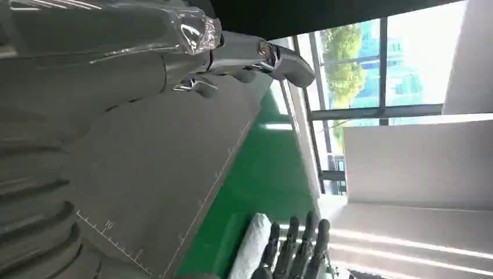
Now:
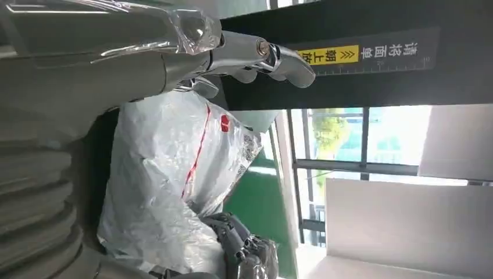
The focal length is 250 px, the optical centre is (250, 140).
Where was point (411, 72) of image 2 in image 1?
out of view
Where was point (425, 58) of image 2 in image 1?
out of view
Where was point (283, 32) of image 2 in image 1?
out of view
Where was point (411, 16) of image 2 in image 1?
out of view
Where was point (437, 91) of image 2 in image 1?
out of view
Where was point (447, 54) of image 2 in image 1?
out of view
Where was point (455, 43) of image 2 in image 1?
out of view
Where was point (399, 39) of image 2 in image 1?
out of view
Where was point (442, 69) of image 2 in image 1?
out of view
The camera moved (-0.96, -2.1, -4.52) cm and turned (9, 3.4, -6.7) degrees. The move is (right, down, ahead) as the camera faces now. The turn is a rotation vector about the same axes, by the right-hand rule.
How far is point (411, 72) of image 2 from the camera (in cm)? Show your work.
Same point in image 1: out of view, so can't triangulate
Depth by eye: about 32.5 cm
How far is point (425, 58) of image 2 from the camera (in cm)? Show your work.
Same point in image 1: out of view, so can't triangulate
Depth by eye: about 31.2 cm
